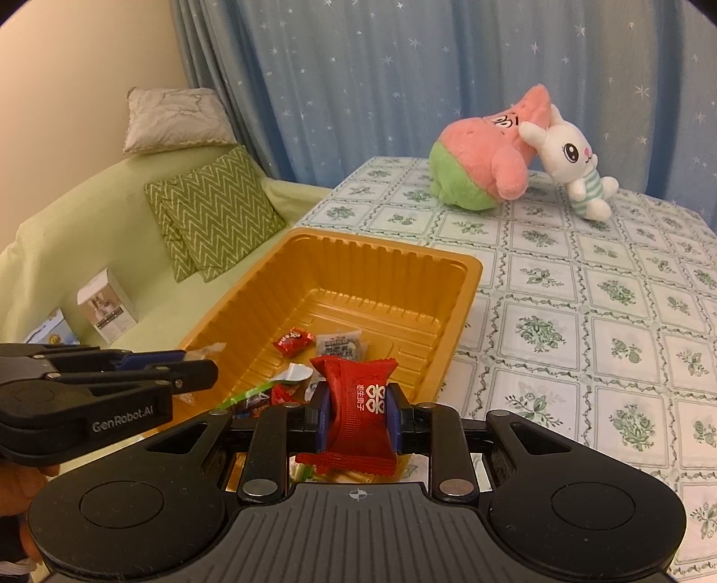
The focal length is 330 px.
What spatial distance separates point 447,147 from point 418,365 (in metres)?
0.328

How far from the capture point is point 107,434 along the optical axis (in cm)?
10.3

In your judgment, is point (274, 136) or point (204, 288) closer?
point (204, 288)

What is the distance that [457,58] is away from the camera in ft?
2.123

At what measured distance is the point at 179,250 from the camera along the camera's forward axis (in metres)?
1.051

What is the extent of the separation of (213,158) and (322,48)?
0.573 metres

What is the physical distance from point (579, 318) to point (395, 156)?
2.566ft

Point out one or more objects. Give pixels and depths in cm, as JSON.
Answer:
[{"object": "small red candy", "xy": [294, 341], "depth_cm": 31.9}, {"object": "red snack packet", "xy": [359, 404], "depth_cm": 13.3}, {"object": "orange plastic tray", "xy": [403, 287], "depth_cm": 33.9}, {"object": "grey packet", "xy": [339, 345], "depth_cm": 29.6}, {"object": "white rabbit plush", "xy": [572, 171], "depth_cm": 38.5}]

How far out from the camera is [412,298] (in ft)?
1.115

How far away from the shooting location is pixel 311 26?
0.764 meters

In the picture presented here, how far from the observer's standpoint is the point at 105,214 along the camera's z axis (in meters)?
0.869

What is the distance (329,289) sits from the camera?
38.7 cm

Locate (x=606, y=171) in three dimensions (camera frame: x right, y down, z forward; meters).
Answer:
(0.545, -0.304, 0.537)

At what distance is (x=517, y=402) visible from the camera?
10.06 inches

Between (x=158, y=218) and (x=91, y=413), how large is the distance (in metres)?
1.153

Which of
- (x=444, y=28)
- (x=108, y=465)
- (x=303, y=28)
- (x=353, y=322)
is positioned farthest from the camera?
(x=303, y=28)

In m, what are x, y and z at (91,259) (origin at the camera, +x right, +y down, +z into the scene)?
(-0.900, -0.173, 0.864)
